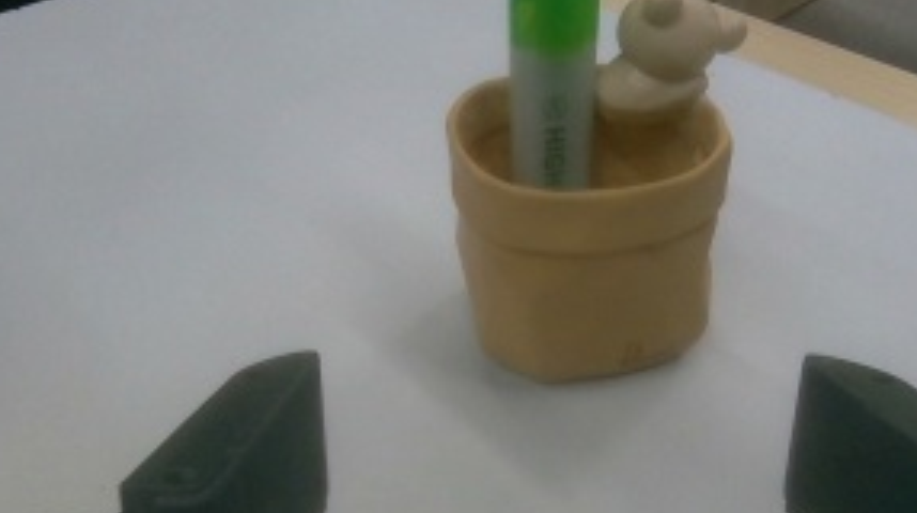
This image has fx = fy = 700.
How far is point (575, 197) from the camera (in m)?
0.170
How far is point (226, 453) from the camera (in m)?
0.072
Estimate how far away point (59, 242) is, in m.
0.275
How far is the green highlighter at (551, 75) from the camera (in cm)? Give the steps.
Actual span ≈ 2.3 cm
Opposite edges: (511, 75), (594, 75)
Apparent span = 594 - 511 = 83 px
Distance = focal length * actual span / apparent span = 700 * 2.3 / 83 = 19.4 cm
